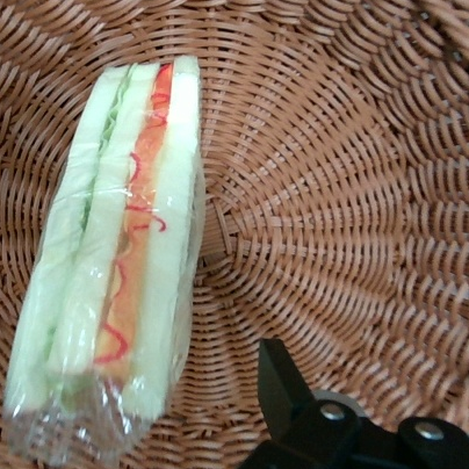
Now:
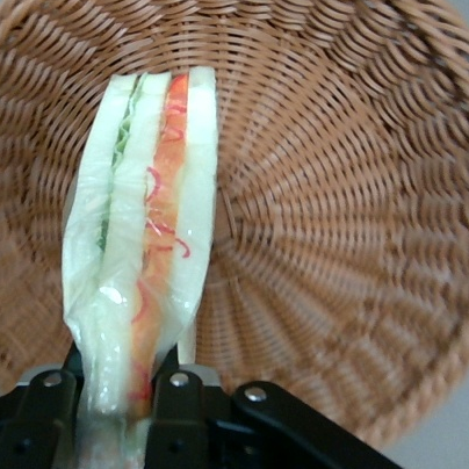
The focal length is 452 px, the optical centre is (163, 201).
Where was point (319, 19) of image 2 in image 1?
[319, 10]
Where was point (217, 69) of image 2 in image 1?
[206, 67]
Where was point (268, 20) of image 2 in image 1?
[262, 13]
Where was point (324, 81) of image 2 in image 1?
[324, 80]
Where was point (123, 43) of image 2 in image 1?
[101, 40]
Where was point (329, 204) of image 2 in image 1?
[332, 216]
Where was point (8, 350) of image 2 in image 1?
out of view
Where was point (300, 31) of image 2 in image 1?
[296, 26]
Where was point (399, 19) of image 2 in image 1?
[411, 7]
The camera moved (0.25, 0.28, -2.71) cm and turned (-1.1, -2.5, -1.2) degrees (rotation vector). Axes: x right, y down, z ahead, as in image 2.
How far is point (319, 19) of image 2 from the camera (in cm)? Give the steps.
Same point in image 1: (319, 10)
Lens distortion: small
Without the rotation = (319, 10) rotated by (1.1, 2.5, 1.2) degrees = (347, 0)
Disparity in x = 347 - 319 = 28 px
Pixels from centre = 347 - 163 = 184 px
Depth = (focal length · move right - pixels from centre · move ahead) / disparity = (452 · 0.25 - 184 · (-2.71)) / 28 = (113 - (-498.64)) / 28 = 611.64 / 28 = 21.8 cm
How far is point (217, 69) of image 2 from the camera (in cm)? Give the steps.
Same point in image 1: (206, 67)
Lens distortion: small
Without the rotation = (206, 67) rotated by (1.1, 2.5, 1.2) degrees = (229, 58)
Disparity in x = 229 - 217 = 12 px
Pixels from centre = 229 - 163 = 66 px
Depth = (focal length · move right - pixels from centre · move ahead) / disparity = (452 · 0.25 - 66 · (-2.71)) / 12 = (113 - (-178.86)) / 12 = 291.86 / 12 = 24.3 cm
